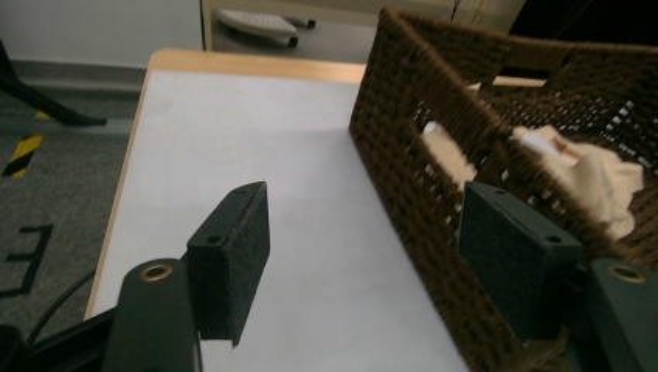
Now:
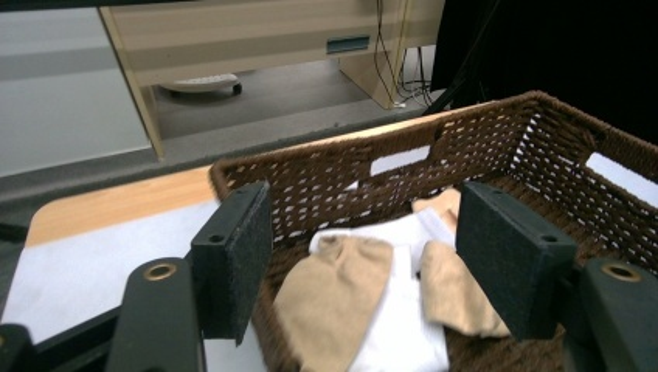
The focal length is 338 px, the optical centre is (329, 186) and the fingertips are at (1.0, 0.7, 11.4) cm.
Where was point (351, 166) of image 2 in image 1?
[484, 63]
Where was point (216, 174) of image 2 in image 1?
[393, 17]
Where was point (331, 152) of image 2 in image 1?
[477, 38]
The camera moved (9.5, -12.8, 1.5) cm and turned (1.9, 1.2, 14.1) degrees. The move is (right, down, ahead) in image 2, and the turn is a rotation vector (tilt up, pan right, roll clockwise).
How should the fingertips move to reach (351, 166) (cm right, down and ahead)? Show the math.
Same point in image 1: (484, 63)
Lens distortion: small
Without the rotation = (484, 63) rotated by (-1.9, -1.2, -14.1) degrees = (441, 44)
Parallax in y = 44 − 166 = -122 px
Pixels from centre = 44 − 186 = -142 px
Depth = (focal length × move down − pixels from centre × move ahead) ÷ parallax = (338 × (-12.8) − (-142) × 1.5) ÷ (-122) = (-4326.4 − (-213)) ÷ (-122) = -4113.4 ÷ (-122) = 33.7 cm
Right of the camera = (x − centre x) × depth ÷ focal length = (351 − 329) × 33.7 ÷ 338 = 2.2 cm
Down from the camera = (y − centre y) × depth ÷ focal length = (166 − 186) × 33.7 ÷ 338 = -2.0 cm
From the fingertips = (right, down, depth) − fingertips = (2.2, -2.0, 33.7) − (1.0, 0.7, 11.4) = (1.2, -2.7, 22.3) cm
Would closing now pinch that exact spot? no
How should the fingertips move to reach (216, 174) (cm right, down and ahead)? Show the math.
Same point in image 1: (393, 17)
Lens distortion: small
Without the rotation = (393, 17) rotated by (-1.9, -1.2, -14.1) degrees = (344, 22)
Parallax in y = 22 − 174 = -152 px
Pixels from centre = 22 − 186 = -164 px
Depth = (focal length × move down − pixels from centre × move ahead) ÷ parallax = (338 × (-12.8) − (-164) × 1.5) ÷ (-152) = (-4326.4 − (-246)) ÷ (-152) = -4080.4 ÷ (-152) = 26.8 cm
Right of the camera = (x − centre x) × depth ÷ focal length = (216 − 329) × 26.8 ÷ 338 = -9.0 cm
Down from the camera = (y − centre y) × depth ÷ focal length = (174 − 186) × 26.8 ÷ 338 = -1.0 cm
From the fingertips = (right, down, depth) − fingertips = (-9.0, -1.0, 26.8) − (1.0, 0.7, 11.4) = (-10.0, -1.7, 15.4) cm
Would closing now pinch that exact spot? no
